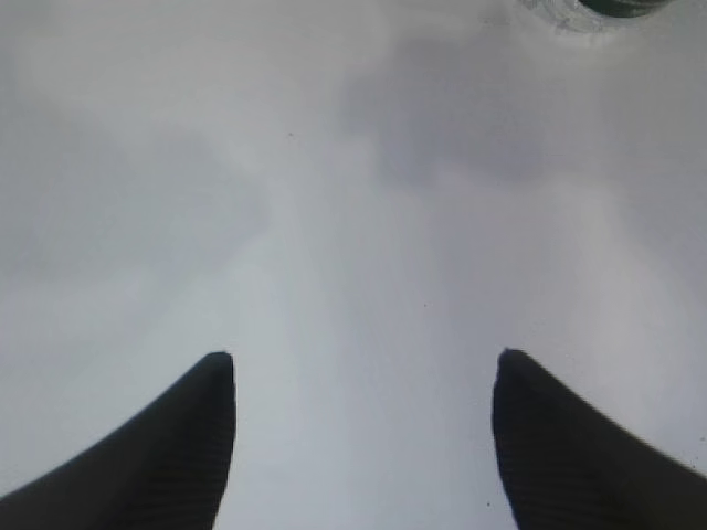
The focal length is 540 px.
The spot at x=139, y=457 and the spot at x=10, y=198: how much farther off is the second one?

approx. 16.0 cm

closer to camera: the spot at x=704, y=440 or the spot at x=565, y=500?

the spot at x=565, y=500

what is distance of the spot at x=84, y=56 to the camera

approx. 23.4 cm

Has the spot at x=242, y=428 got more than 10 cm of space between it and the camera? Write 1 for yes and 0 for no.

1

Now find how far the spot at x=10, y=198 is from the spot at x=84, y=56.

approx. 6.9 cm

